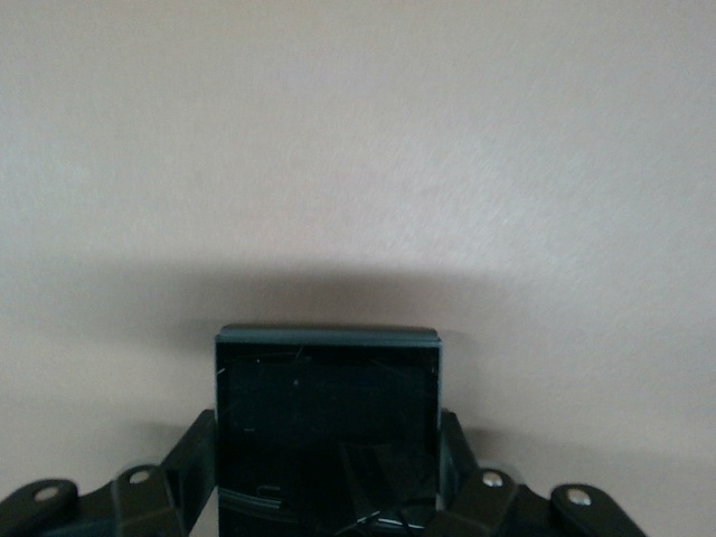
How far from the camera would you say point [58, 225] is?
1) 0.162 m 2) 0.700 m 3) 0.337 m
1
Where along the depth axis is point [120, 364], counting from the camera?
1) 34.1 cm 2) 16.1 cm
2
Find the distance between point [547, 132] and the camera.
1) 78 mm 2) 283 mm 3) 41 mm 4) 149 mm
4
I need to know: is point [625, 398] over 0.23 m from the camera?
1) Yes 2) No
2
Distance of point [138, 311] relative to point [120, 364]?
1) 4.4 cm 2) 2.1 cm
2
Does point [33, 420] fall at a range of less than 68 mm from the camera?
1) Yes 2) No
2
